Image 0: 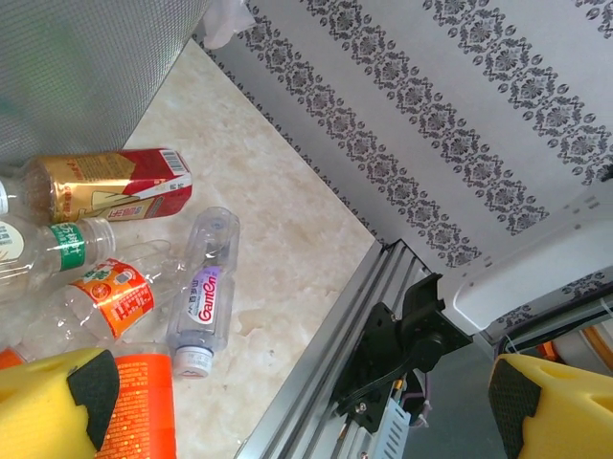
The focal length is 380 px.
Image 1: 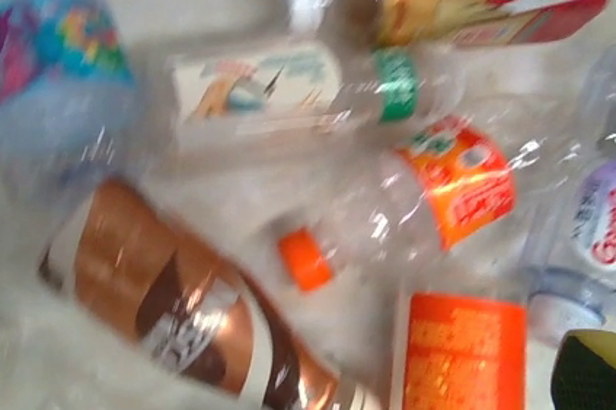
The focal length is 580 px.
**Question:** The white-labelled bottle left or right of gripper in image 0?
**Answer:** left

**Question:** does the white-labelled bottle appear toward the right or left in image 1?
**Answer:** right

